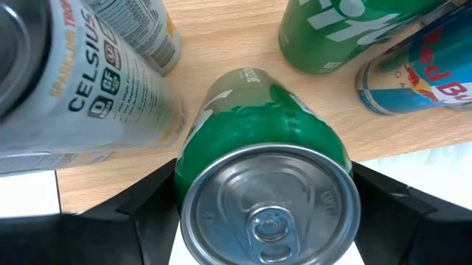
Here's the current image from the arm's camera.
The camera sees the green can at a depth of 2.9 inches.
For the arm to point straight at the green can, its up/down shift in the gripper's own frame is 0.9 inches up.
